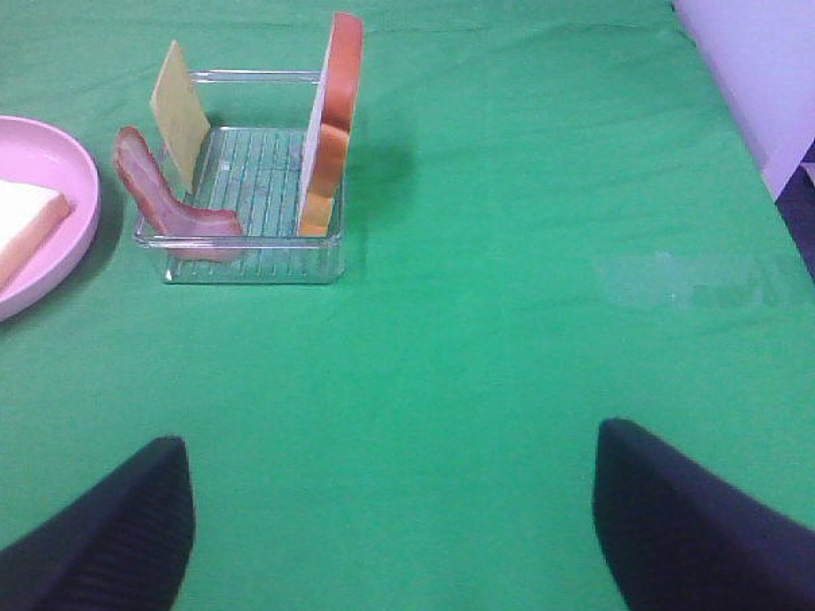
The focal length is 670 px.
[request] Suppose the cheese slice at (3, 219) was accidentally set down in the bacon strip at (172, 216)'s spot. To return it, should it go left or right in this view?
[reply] Left
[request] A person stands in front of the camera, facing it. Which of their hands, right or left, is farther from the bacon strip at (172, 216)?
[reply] Left
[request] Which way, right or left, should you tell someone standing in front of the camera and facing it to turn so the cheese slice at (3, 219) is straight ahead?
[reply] Right
